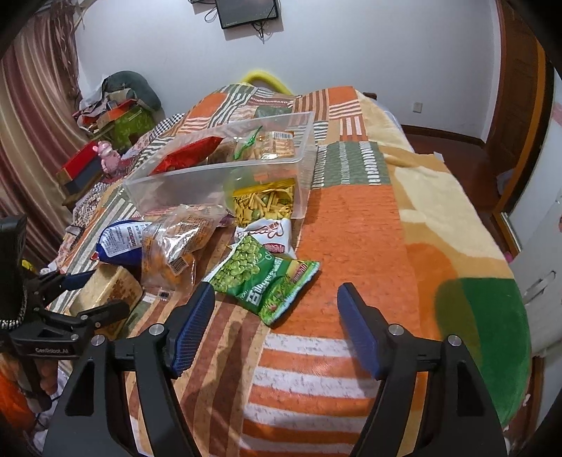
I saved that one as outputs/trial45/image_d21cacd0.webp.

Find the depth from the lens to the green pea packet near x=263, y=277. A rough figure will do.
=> roughly 15 centimetres
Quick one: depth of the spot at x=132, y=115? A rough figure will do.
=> roughly 128 centimetres
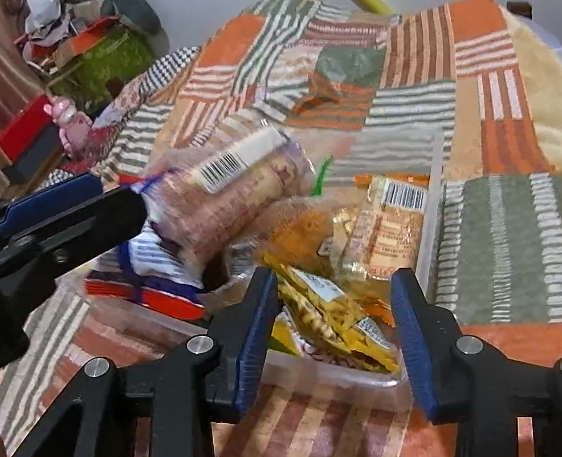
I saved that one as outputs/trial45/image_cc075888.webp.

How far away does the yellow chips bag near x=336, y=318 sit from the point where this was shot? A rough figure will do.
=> roughly 13 centimetres
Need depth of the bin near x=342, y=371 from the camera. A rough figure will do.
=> roughly 12 centimetres
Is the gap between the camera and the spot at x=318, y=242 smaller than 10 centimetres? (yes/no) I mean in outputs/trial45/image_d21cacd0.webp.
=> no
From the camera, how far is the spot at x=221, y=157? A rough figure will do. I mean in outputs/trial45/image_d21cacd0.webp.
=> roughly 30 centimetres
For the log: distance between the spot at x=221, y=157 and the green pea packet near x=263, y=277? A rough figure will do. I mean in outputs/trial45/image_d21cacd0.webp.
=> roughly 21 centimetres
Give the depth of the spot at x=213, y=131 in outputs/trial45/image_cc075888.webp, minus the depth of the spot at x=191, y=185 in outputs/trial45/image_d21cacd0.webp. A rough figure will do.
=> 24 centimetres
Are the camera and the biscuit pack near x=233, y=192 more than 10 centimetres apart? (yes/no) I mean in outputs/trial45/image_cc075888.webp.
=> yes
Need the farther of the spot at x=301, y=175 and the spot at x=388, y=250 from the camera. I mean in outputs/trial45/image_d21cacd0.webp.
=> the spot at x=301, y=175
